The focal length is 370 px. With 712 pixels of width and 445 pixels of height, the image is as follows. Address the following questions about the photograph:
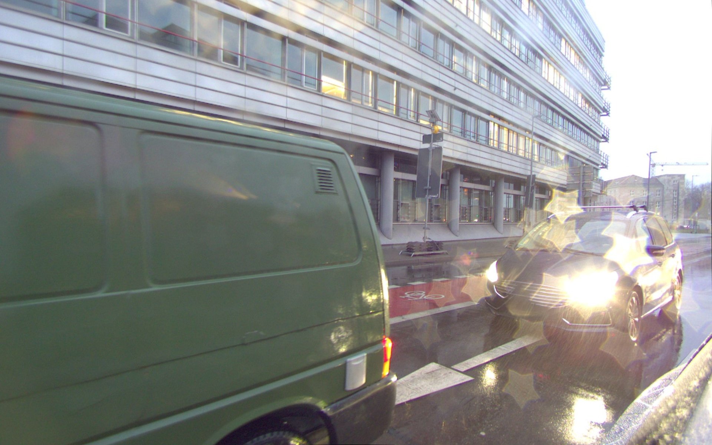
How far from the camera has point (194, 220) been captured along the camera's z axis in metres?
1.22

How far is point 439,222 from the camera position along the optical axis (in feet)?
68.2

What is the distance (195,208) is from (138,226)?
178 millimetres

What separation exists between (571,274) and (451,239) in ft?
52.3

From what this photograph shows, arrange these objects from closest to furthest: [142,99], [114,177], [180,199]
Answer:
[114,177]
[180,199]
[142,99]

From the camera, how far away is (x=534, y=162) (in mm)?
26790

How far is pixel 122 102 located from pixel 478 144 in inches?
873

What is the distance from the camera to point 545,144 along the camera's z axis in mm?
29702

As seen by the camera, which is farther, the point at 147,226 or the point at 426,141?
the point at 426,141

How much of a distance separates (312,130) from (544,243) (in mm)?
5136

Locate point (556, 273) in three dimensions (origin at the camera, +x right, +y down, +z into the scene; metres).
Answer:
(2.57, 0.66, 4.62)

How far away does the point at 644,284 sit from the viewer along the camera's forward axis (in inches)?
190

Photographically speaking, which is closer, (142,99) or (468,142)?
(142,99)

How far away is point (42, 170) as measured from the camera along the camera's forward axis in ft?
3.31

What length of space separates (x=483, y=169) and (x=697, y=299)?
56.1 feet

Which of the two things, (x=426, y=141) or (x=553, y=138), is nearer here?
(x=426, y=141)

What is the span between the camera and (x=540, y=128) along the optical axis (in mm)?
28184

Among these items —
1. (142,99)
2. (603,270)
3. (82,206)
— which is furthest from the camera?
(603,270)

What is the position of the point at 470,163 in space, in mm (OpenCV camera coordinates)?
(6871, -3022, 21163)

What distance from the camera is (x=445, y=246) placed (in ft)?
59.4

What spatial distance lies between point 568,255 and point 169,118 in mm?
5159

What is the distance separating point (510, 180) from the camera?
2776cm

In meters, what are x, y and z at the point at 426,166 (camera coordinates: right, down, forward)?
(3.11, -2.07, 15.22)
